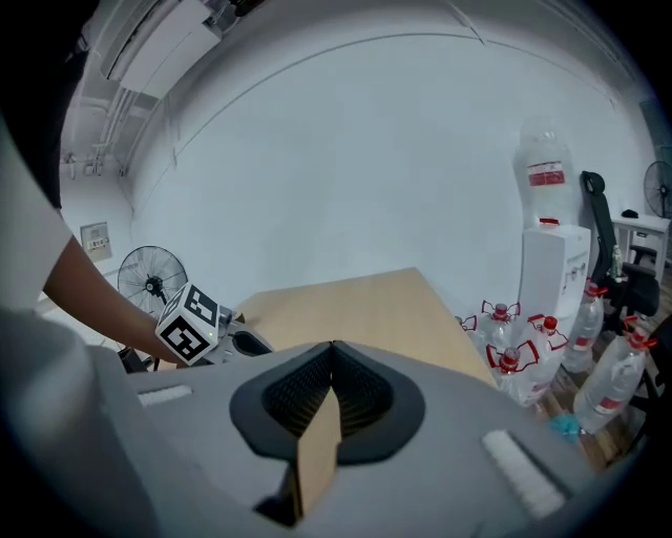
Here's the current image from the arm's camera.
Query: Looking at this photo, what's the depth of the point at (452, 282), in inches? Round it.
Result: 27 in
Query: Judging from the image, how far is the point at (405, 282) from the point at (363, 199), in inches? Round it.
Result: 17 in
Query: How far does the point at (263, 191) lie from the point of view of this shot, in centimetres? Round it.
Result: 83 cm
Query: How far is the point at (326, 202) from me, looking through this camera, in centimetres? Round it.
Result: 76 cm
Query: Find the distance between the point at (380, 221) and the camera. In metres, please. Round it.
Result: 0.72 m
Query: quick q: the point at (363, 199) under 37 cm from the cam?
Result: no
